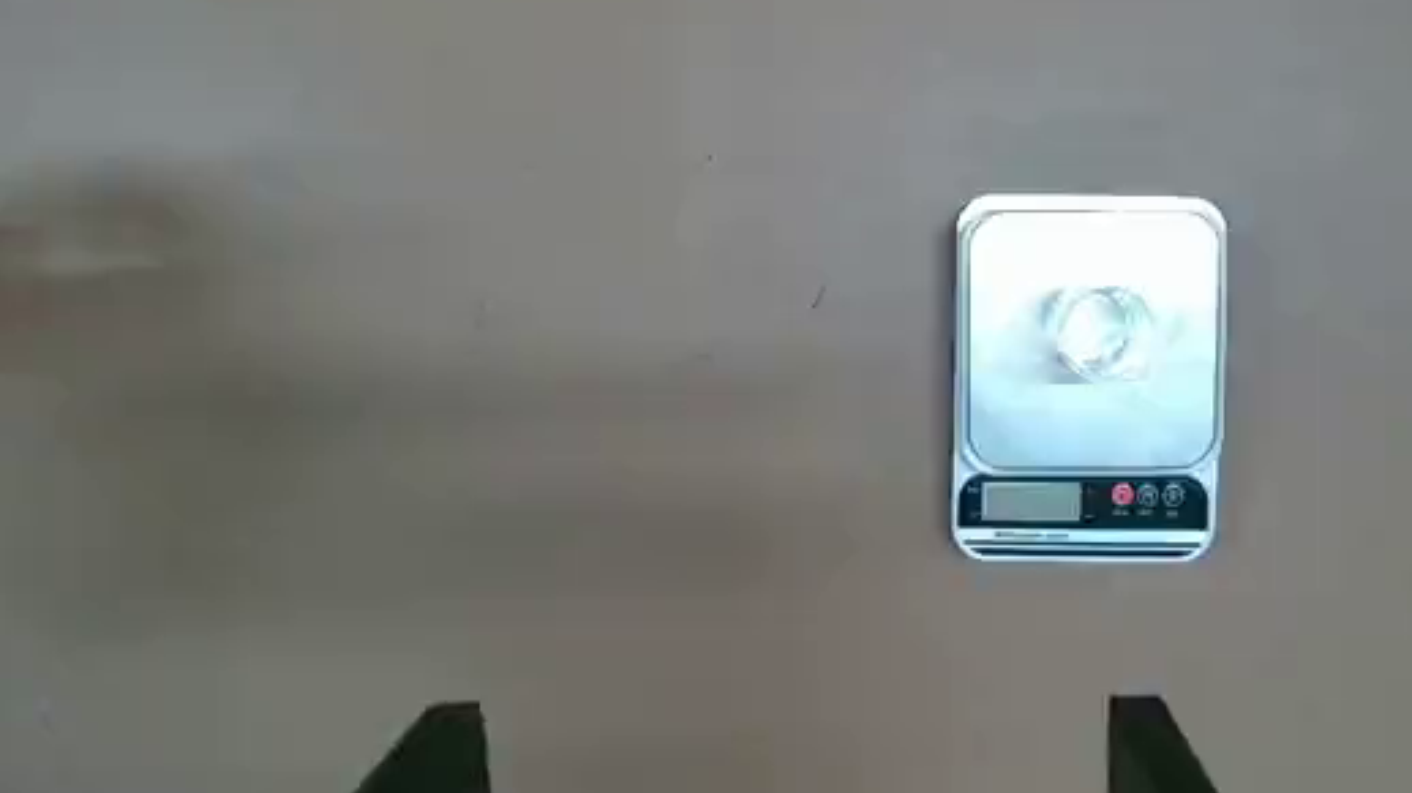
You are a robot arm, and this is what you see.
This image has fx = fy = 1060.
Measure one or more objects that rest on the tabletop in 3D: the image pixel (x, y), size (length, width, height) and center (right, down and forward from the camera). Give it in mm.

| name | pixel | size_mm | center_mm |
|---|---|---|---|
| white digital scale | [1091, 331] | [201, 144, 35] | [207, -8, 558] |

